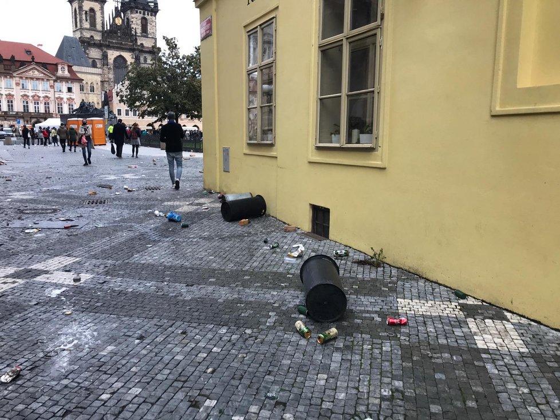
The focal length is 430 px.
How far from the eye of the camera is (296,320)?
144 inches

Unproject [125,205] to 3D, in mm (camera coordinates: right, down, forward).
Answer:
(-3183, -89, 8969)

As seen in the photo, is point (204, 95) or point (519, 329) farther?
point (204, 95)

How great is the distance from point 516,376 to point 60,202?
9118 millimetres

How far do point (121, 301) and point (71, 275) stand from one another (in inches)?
42.5

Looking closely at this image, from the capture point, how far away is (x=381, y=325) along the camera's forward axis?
357 centimetres

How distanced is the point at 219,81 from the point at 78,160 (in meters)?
14.6

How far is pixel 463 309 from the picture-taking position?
12.5 feet

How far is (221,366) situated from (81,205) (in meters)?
7.19

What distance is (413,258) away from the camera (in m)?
4.66

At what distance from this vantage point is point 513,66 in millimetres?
3533

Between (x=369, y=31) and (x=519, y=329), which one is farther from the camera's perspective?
(x=369, y=31)

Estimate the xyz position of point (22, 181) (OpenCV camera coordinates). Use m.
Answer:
(-7.63, -0.86, 12.86)

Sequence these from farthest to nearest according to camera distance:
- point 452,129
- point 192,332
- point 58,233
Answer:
point 58,233, point 452,129, point 192,332

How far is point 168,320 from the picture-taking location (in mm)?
3662

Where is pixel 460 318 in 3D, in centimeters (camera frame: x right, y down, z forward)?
(151, 91, 365)

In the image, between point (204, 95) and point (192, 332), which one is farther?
point (204, 95)

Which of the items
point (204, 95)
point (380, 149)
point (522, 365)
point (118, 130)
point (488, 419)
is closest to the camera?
point (488, 419)

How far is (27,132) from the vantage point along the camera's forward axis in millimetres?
38312

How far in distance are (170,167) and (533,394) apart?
32.1 feet

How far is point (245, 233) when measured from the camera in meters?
6.55

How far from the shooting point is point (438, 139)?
4.23 m

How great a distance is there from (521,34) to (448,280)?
2.26 m
